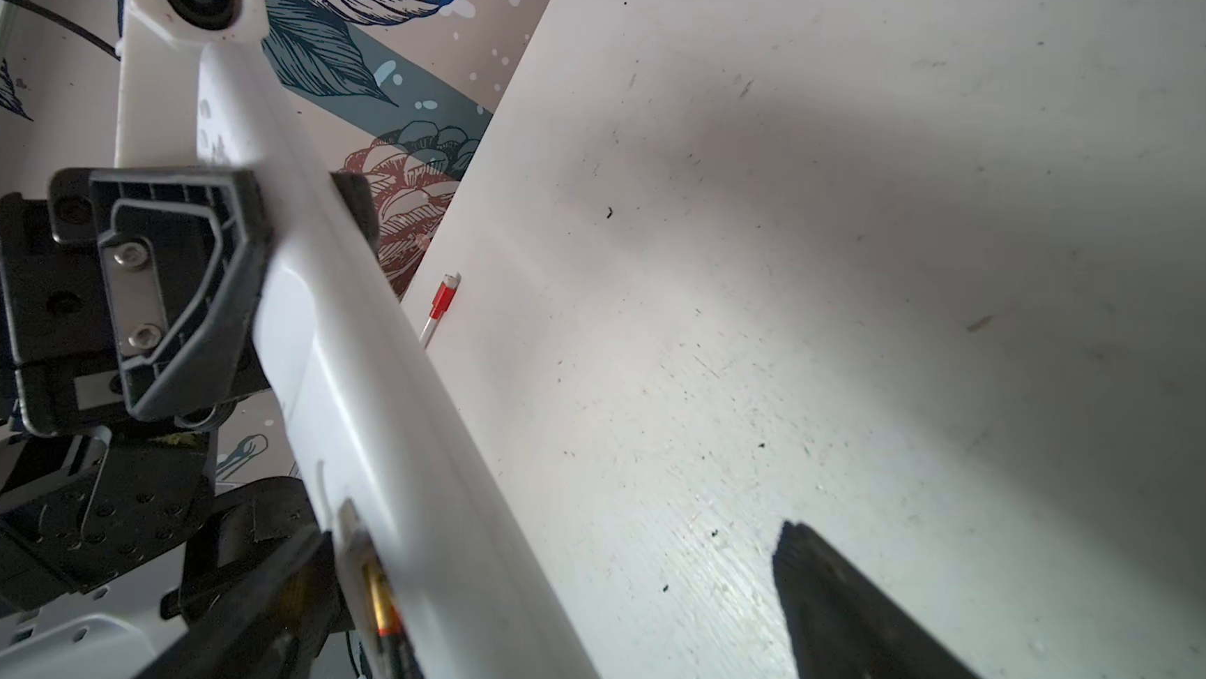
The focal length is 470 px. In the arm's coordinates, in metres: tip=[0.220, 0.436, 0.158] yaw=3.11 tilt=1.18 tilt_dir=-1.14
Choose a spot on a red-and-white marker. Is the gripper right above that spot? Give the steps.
Red-and-white marker: at (449, 285)
Going straight down, the gripper lands at: (825, 549)
Error right in the picture ≈ -0.277 m
Error up in the picture ≈ 0.212 m
Picture right, in the arm's axes = (cos(yaw), sin(yaw)) = (cos(3.11), sin(3.11)) = (-1.000, 0.032)
Picture up, in the arm's axes = (-sin(yaw), cos(yaw)) = (-0.032, -1.000)
Move = error right × picture right + error up × picture up = -0.277 × (-1.000, 0.032) + 0.212 × (-0.032, -1.000) = (0.270, -0.221) m
Goal = tip + move = (0.220, 0.436) + (0.270, -0.221) = (0.490, 0.215) m
Distance to move = √(0.270² + (-0.221)²) = 0.349 m
Lined up (within 0.02 m)? 0.349 ≥ 0.02, so no
